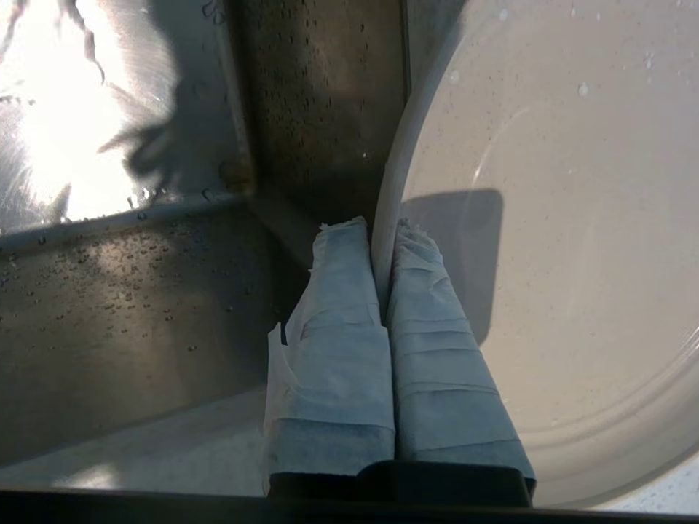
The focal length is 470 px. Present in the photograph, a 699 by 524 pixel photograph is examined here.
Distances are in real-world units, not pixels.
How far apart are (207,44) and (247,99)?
3.9cm

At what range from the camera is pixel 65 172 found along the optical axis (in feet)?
0.888

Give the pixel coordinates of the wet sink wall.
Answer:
(81, 312)

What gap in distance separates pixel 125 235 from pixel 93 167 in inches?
1.76

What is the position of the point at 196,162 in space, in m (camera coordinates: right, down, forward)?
(-0.098, -0.063, 0.296)

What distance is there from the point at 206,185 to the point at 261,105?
62 mm

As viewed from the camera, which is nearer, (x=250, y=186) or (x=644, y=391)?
(x=644, y=391)

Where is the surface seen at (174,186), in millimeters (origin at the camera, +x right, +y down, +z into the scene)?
(-112, -48, 295)

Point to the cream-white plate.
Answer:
(590, 255)

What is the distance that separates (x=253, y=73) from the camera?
29.0 cm

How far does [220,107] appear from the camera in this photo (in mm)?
293

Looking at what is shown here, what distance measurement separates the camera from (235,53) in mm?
288

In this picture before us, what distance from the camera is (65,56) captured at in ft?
0.848

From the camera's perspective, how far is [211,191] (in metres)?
0.304

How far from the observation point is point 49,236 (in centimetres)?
27.4

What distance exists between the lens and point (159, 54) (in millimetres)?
275
